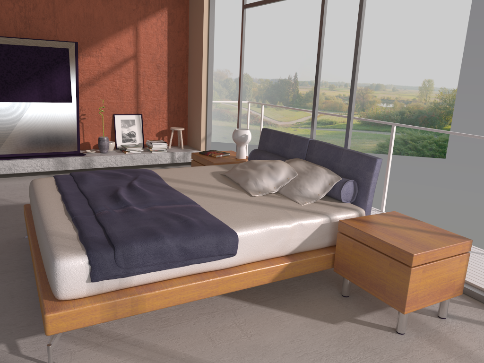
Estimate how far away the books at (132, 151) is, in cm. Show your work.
Endpoints: (121, 151), (142, 150)
Physical span ≈ 32.9 cm
Span in pixels = √((142 - 121)² + (151 - 150)²) = 21 px
Focal length ≈ 420 px
Distance from the camera = focal length × physical span / span in pixels = 420 × 32.9 / 21 = 658.0 cm
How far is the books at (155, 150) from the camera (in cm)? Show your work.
Endpoints: (147, 149), (166, 150)
Physical span ≈ 30.7 cm
Span in pixels = √((166 - 147)² + (150 - 149)²) = 19 px
Distance from the camera = focal length × physical span / span in pixels = 420 × 30.7 / 19 = 678.6 cm
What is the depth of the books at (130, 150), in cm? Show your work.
Endpoints: (119, 149), (143, 150)
Physical span ≈ 36.6 cm
Span in pixels = √((143 - 119)² + (150 - 149)²) = 24 px
Distance from the camera = focal length × physical span / span in pixels = 420 × 36.6 / 24 = 640.5 cm
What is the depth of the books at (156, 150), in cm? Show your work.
Endpoints: (147, 149), (166, 150)
Physical span ≈ 31.5 cm
Span in pixels = √((166 - 147)² + (150 - 149)²) = 19 px
Distance from the camera = focal length × physical span / span in pixels = 420 × 31.5 / 19 = 696.3 cm
